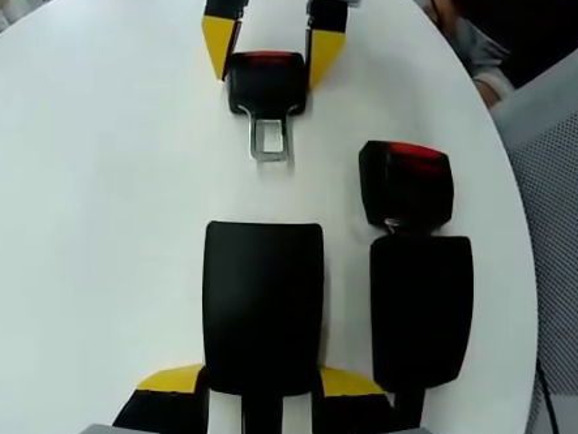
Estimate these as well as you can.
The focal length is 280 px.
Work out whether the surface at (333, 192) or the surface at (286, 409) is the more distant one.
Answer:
The surface at (333, 192).
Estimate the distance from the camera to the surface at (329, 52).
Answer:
~0.157 meters.
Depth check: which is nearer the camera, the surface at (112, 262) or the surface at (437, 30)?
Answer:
The surface at (112, 262).
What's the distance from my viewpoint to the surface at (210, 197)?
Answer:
~0.152 meters.
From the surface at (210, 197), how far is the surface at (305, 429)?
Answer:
~0.141 meters.
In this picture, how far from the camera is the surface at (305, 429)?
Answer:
~0.115 meters.
